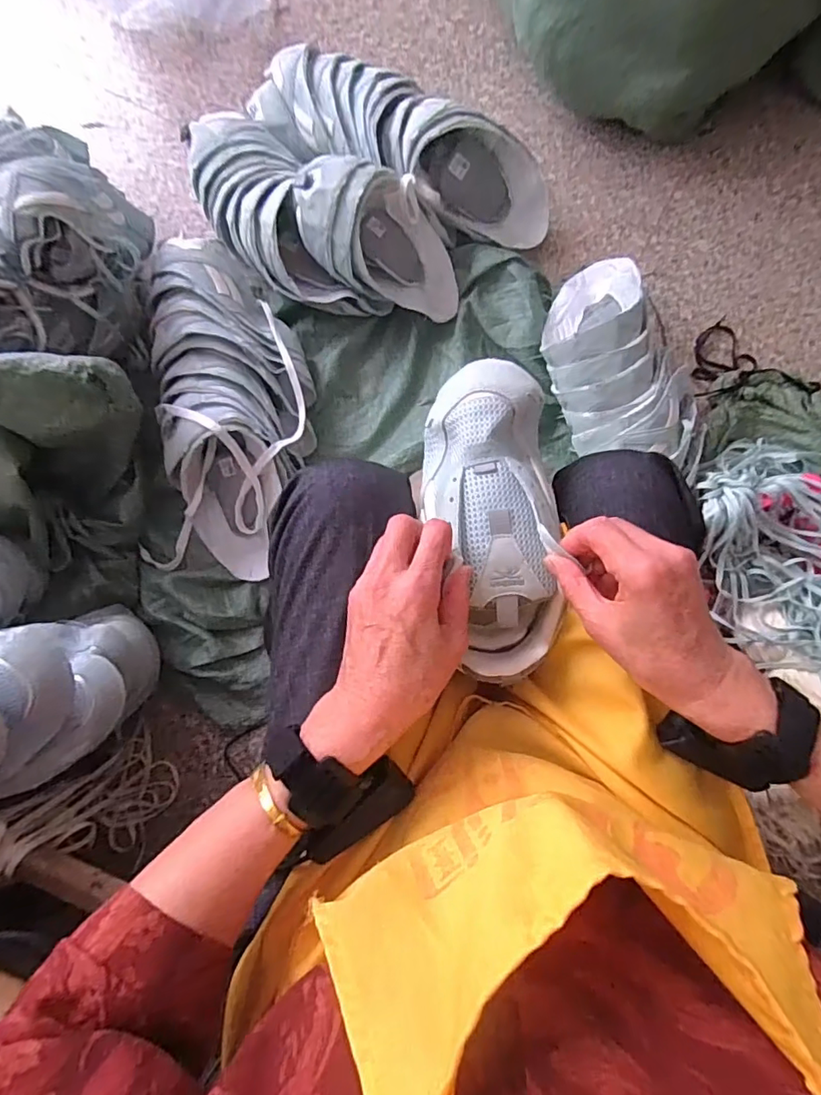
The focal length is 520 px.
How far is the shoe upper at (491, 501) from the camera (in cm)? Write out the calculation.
Opposite edges: (470, 363), (511, 681)
Physical size ~ 25.2 cm
Size in the image = sqrt((511 - 470)**2 + (681 - 363)**2) = 321 px
Depth = focal length * physical size / size in the image = 520 * 25.2 / 321 = 40.8 cm
